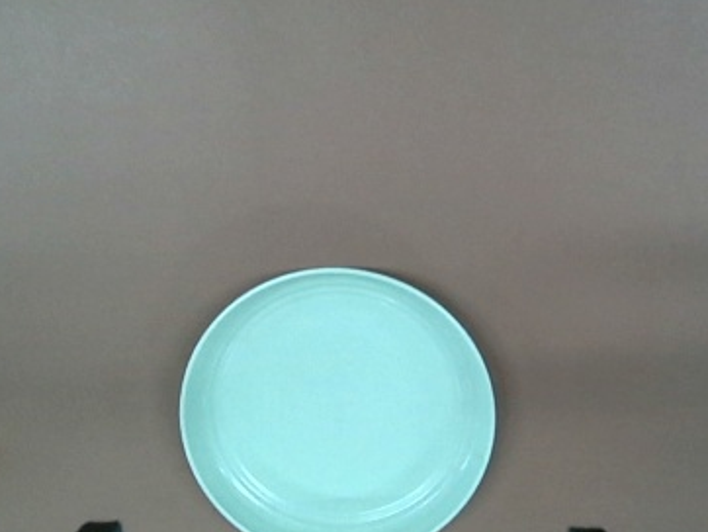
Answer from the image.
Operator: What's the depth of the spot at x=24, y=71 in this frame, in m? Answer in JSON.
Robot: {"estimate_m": 0.473}
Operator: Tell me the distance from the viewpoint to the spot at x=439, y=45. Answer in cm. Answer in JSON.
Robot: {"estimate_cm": 44.9}
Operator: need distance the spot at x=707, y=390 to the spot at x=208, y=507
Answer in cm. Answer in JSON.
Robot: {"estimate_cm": 34.2}
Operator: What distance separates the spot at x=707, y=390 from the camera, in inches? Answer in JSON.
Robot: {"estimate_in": 18.7}
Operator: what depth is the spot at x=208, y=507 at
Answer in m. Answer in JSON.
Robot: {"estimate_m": 0.523}
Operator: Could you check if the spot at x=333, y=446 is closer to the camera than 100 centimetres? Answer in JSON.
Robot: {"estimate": true}
